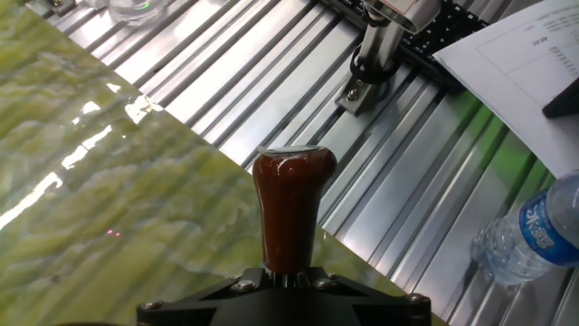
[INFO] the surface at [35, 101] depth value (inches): 17.6
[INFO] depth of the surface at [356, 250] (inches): 15.6
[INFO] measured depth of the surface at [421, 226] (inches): 16.2
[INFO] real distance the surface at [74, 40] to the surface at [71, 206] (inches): 8.3
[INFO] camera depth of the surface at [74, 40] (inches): 19.2
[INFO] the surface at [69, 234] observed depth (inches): 15.3
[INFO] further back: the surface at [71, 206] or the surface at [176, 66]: surface at [176, 66]
